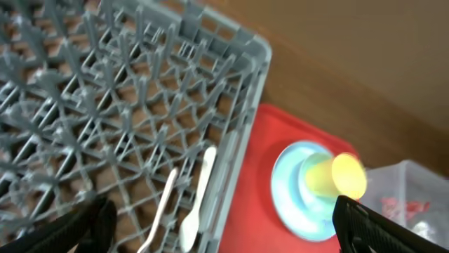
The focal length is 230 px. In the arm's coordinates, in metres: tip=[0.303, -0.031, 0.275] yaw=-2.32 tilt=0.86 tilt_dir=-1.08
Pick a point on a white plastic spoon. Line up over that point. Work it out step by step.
White plastic spoon: pixel (189, 228)
Where the gripper would land: (159, 207)
Offset right in the image: about 0.044 m
Offset up in the image: about -0.026 m
Image right, in the arm's axes = (cos(yaw), sin(yaw)) = (cos(-2.32), sin(-2.32)) = (-0.681, -0.732)
Image up, in the arm's axes = (-sin(yaw), cos(yaw)) = (0.732, -0.681)
Move = offset right * image right + offset up * image up = 0.044 * (-0.681, -0.732) + (-0.026) * (0.732, -0.681) = (-0.049, -0.015) m
New position = tip + move = (0.303, -0.031) + (-0.049, -0.015) = (0.254, -0.046) m
Distance to move = sqrt((-0.049)^2 + (-0.015)^2) = 0.051 m
Lined up to begin with (within 0.02 m)? 0.051 >= 0.02, so no
